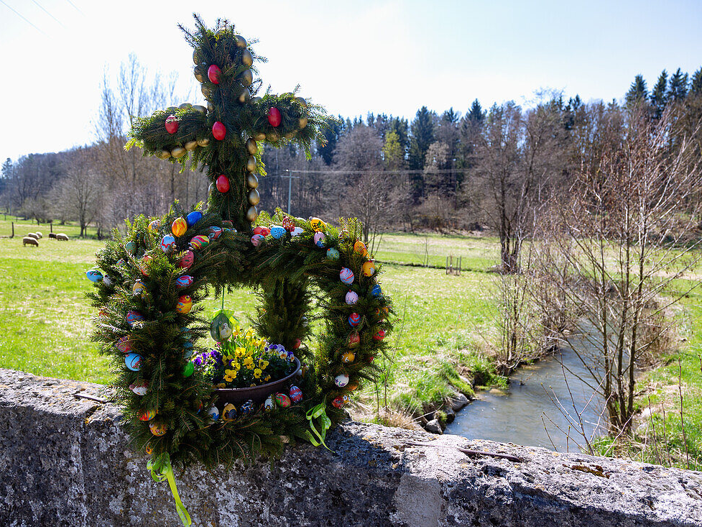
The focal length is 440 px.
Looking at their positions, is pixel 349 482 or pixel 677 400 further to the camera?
pixel 677 400

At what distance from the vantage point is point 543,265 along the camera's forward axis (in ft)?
22.6

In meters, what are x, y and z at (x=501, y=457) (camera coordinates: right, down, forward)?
(0.69, 0.88, 2.03)

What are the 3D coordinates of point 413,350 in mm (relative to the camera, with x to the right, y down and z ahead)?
(1329, 1858, 9455)

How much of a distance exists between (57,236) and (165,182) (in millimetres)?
11535

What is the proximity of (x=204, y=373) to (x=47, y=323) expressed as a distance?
868 cm

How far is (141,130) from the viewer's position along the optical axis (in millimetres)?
2394

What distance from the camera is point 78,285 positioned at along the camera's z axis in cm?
1336

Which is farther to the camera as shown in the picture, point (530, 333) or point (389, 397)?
point (530, 333)

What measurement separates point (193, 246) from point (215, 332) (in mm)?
489

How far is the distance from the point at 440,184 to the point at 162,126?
2075 inches

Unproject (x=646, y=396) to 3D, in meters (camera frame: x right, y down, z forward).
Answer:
(5.02, 2.26, 7.63)

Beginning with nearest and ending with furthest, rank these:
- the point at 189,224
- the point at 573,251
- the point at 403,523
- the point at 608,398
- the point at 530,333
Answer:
the point at 403,523, the point at 189,224, the point at 608,398, the point at 573,251, the point at 530,333

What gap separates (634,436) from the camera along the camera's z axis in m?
5.43

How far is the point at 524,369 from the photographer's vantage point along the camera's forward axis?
965 cm

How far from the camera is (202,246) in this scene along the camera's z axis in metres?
2.15

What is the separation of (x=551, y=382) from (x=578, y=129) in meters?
34.0

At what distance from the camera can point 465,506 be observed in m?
1.82

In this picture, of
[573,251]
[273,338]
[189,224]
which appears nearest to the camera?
[189,224]

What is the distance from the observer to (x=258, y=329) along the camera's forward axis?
2943mm

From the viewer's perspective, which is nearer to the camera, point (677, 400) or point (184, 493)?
point (184, 493)

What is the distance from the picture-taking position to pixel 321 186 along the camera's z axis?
1722 inches

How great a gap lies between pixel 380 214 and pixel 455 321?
15.0 meters
